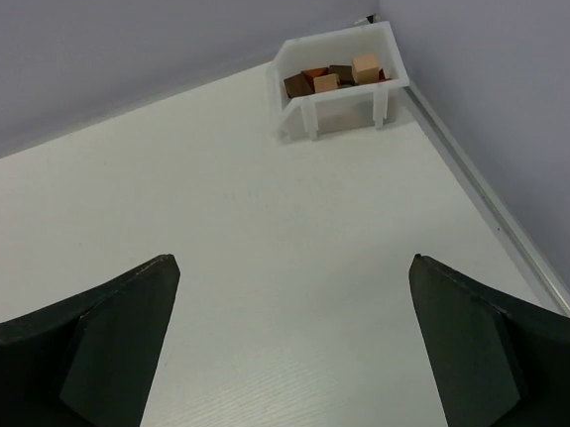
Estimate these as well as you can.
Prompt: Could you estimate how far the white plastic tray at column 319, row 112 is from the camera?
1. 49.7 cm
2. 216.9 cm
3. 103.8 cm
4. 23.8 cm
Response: 1

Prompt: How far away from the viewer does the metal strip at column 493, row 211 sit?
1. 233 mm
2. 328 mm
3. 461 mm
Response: 3

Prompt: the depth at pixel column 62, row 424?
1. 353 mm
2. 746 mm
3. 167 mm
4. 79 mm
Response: 4

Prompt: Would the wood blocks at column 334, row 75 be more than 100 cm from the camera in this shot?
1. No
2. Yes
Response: 1

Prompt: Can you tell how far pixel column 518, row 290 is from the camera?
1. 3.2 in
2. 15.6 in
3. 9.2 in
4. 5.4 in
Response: 2

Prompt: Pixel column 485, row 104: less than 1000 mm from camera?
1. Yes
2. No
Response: 1

